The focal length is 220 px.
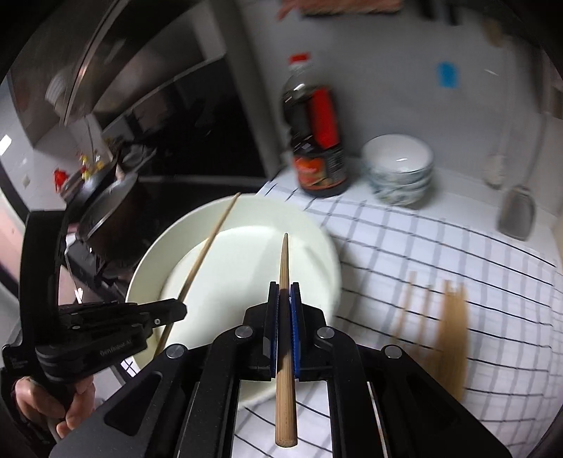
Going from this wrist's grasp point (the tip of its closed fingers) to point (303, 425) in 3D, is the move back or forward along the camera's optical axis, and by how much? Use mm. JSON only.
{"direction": "forward", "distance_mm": 42}

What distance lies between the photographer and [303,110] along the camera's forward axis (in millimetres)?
289

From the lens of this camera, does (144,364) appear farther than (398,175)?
No

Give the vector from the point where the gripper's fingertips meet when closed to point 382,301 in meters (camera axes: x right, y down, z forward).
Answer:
(0.126, 0.041, 0.119)

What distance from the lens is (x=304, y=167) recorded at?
1.171ft

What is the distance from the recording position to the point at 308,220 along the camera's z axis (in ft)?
0.85

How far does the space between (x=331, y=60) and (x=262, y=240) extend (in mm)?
339

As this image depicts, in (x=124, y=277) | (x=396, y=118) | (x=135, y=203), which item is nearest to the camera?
(x=396, y=118)

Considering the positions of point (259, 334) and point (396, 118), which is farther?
point (396, 118)

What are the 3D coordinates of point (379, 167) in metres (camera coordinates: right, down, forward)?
(0.141, -0.106, 0.281)

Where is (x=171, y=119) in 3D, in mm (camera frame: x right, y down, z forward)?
(-286, -310, 441)

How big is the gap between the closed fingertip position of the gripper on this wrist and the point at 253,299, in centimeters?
14.8

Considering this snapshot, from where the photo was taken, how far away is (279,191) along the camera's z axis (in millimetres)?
438

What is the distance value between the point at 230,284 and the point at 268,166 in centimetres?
27.7

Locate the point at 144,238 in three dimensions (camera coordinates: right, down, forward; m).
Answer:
(-0.271, -0.004, 0.363)

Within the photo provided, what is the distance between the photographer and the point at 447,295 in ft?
0.73

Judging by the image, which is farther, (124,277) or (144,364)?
(124,277)

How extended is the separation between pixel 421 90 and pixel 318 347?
0.40 m

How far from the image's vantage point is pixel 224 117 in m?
0.38

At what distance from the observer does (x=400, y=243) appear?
0.29m

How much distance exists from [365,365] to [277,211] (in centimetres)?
26.1

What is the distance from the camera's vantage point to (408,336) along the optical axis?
8.24 inches

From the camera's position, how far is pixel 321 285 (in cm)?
25.9

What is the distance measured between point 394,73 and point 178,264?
1.607 ft

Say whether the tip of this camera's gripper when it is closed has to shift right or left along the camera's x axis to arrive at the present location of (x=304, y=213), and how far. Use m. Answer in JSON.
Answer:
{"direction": "right", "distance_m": 0.025}

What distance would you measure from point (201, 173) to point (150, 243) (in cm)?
27.5

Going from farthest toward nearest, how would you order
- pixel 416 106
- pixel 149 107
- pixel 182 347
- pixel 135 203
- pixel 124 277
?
pixel 149 107 > pixel 124 277 > pixel 135 203 > pixel 416 106 > pixel 182 347
